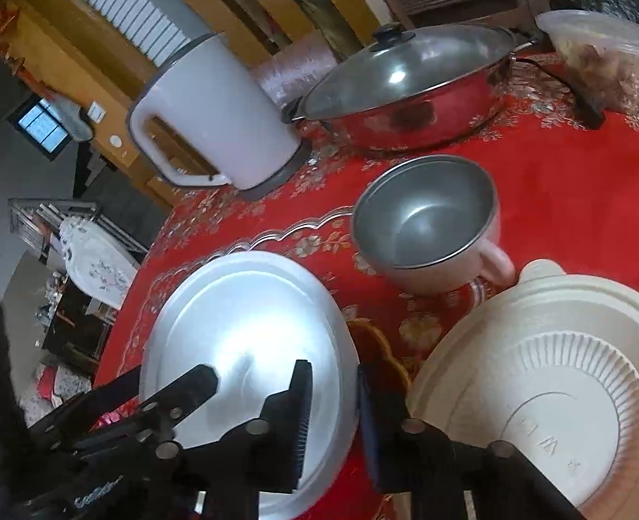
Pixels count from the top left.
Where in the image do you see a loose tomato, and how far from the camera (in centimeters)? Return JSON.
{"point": null, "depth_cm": null}
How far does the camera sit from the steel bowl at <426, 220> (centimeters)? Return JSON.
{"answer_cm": 22.0}
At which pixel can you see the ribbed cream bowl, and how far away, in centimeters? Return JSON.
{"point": [567, 405], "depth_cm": 10.0}
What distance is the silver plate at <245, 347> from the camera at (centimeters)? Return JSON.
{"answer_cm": 17.8}
